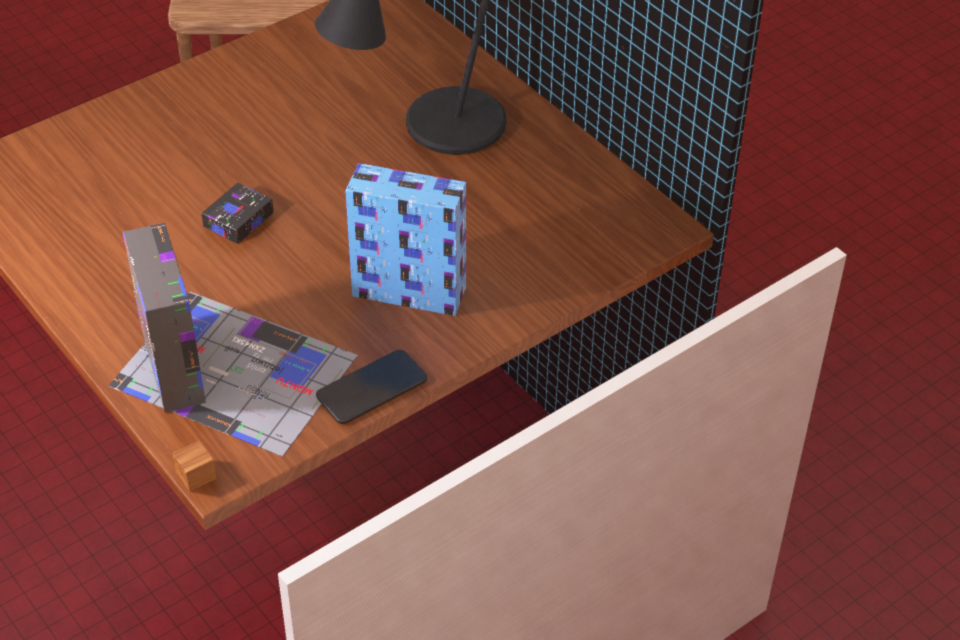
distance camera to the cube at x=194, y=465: 2.26m
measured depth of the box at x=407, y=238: 2.42m
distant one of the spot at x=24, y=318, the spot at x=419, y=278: the spot at x=24, y=318
